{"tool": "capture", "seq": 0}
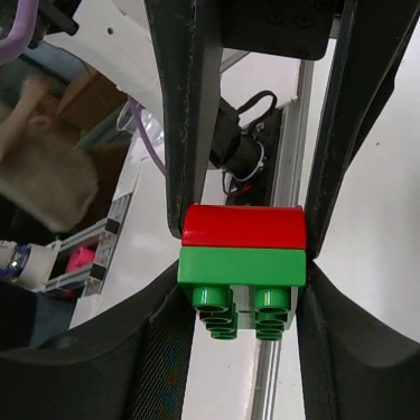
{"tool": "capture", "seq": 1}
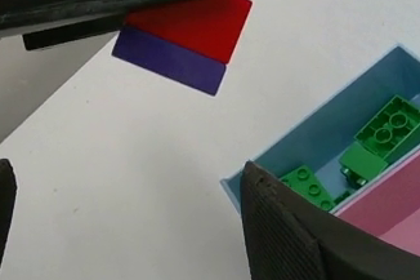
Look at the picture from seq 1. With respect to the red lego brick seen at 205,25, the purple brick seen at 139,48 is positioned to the left in the frame.
